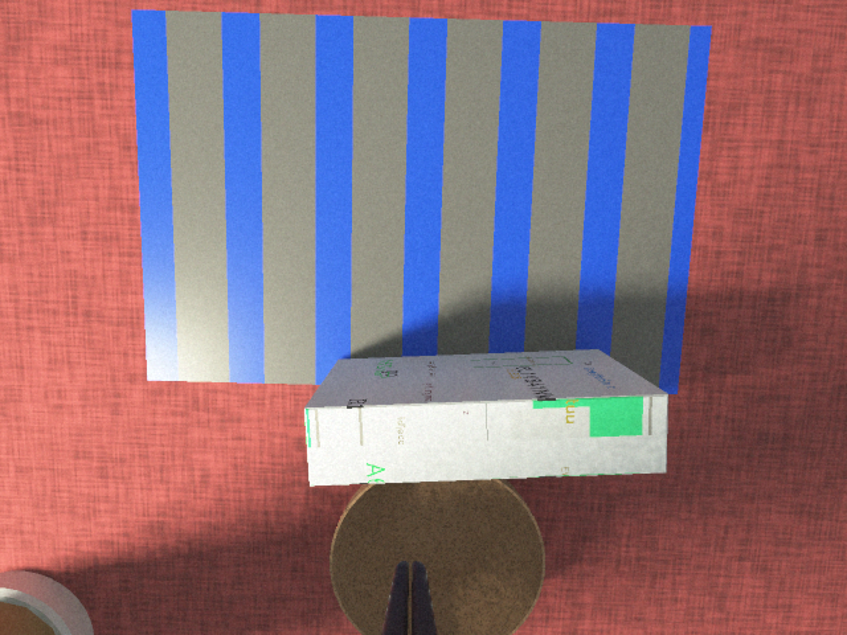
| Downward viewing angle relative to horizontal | 82 deg |
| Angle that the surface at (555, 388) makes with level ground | 90 deg |
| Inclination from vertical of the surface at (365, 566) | 32 deg |
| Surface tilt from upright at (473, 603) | 28 deg |
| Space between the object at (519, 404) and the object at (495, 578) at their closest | 1.0 cm |
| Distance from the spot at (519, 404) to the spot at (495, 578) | 15.5 cm |
